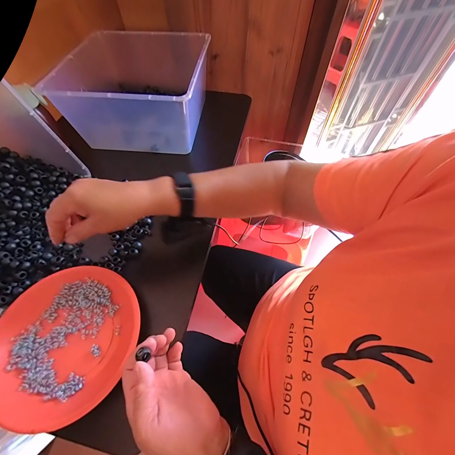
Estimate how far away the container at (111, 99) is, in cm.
56.1
